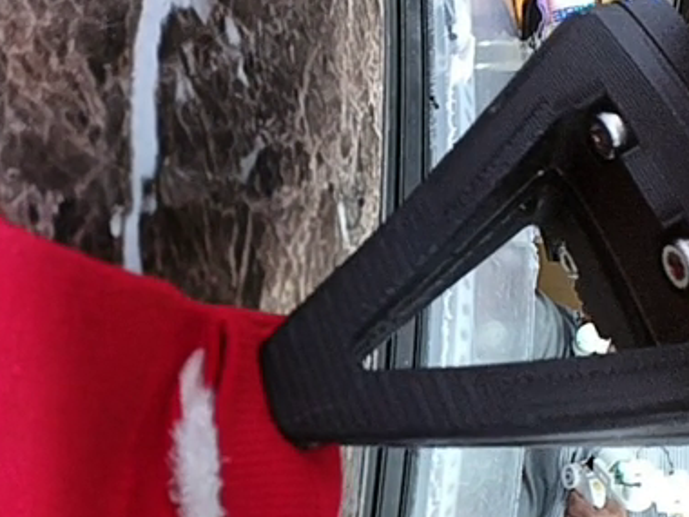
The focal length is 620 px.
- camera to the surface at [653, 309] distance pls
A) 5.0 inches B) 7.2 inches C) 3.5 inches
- C) 3.5 inches
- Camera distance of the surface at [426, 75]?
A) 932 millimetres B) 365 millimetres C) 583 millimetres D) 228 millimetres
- D) 228 millimetres
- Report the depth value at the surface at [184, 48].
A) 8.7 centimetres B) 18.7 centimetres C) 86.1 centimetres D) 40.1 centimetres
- A) 8.7 centimetres
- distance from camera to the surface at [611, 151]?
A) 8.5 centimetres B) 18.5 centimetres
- A) 8.5 centimetres
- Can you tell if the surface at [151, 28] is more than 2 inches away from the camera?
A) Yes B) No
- A) Yes
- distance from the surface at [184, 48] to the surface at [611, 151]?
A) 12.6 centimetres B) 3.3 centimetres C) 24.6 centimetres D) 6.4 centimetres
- D) 6.4 centimetres
